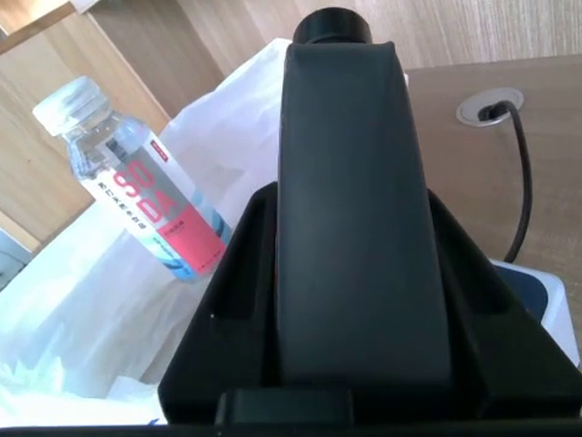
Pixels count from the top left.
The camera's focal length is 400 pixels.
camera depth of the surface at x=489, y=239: 250 millimeters
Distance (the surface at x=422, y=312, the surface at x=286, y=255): 28 millimeters
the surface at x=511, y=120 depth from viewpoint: 325 millimeters
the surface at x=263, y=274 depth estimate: 89 millimeters
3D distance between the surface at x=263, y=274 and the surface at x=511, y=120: 318 millimeters
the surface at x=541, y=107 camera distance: 315 millimeters
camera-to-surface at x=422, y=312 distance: 74 millimeters
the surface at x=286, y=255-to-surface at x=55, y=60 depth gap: 565 millimeters
